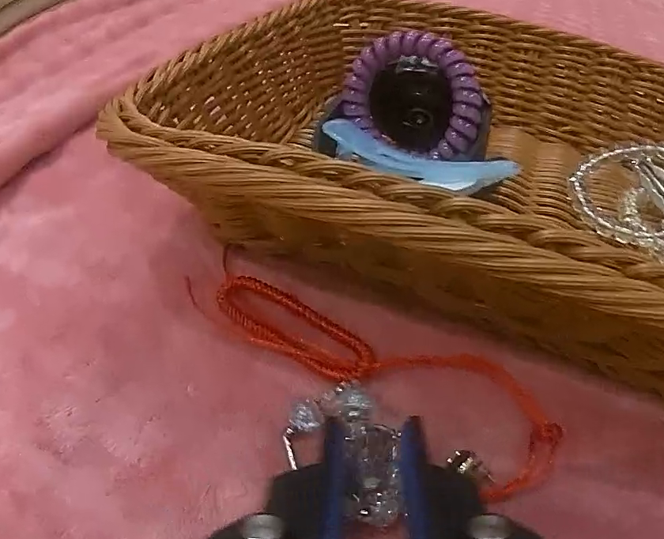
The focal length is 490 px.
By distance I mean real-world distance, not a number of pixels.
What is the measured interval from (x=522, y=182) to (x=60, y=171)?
235mm

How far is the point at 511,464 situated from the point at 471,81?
0.406ft

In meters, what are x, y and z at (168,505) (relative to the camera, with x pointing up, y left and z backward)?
(-0.062, 0.046, -0.116)

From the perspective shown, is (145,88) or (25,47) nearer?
(145,88)

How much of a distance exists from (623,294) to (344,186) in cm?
6.7

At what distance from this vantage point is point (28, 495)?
11.4cm

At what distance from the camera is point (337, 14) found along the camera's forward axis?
25.0 centimetres

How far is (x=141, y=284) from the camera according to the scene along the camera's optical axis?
0.569 ft

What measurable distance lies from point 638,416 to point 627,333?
39mm

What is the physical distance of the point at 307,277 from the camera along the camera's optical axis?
171 millimetres

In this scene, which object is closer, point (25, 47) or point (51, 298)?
point (51, 298)

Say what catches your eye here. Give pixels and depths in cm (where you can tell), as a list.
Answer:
- wicker basket (534, 271): 9.5 cm
- crystal bead strand (368, 469)
- purple coil tie (416, 97)
- red cord (289, 318)
- blue clip (416, 164): 14.8 cm

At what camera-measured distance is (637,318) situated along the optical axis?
0.089 metres

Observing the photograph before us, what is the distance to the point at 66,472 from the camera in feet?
0.397

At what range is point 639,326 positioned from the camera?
9.1 cm

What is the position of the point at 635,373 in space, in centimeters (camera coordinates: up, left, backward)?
(-3.0, -9.2, -12.4)

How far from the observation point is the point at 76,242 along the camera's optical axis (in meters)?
0.193

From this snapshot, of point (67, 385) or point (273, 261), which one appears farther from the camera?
point (273, 261)
